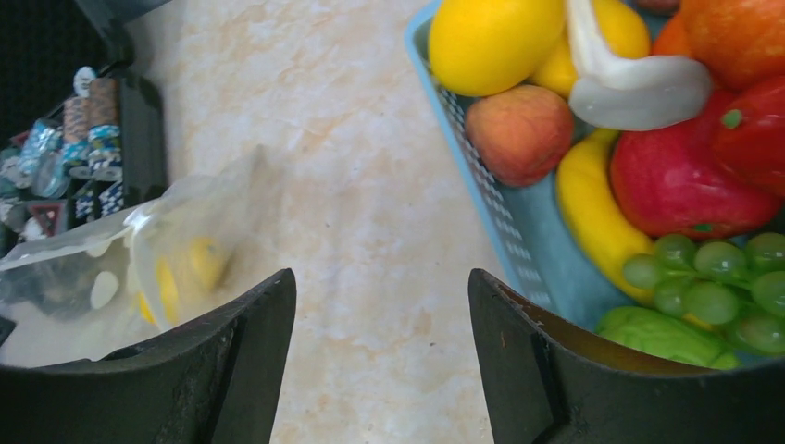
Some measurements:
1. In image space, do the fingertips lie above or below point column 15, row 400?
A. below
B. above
B.
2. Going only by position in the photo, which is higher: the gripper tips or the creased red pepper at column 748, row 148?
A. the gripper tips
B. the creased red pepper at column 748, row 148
B.
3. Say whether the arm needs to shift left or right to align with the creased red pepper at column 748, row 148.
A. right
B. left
A.
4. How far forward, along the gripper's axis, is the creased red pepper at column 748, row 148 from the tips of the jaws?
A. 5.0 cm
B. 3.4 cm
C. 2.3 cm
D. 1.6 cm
B.
